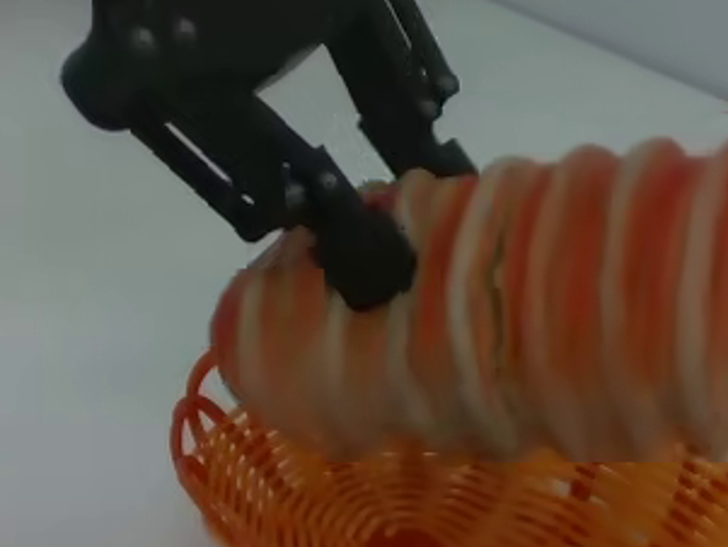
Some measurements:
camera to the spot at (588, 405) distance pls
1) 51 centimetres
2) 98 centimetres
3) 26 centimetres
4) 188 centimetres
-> 3
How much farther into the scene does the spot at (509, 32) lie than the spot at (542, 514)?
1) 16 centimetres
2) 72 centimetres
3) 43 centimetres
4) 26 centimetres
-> 3
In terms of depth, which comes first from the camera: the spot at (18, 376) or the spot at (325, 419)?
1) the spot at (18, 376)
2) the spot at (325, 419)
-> 2
